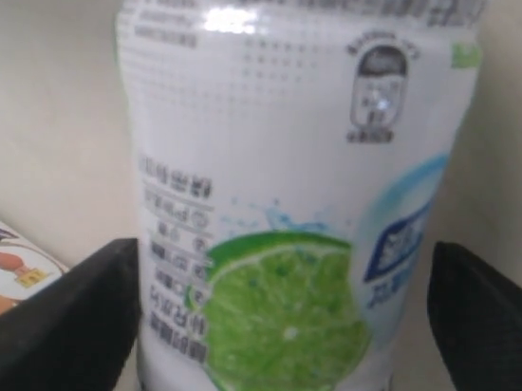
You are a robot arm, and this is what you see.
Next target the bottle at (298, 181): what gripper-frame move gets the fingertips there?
right 0.0 cm; up 4.3 cm; back 3.8 cm
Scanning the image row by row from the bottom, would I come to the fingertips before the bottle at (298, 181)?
yes
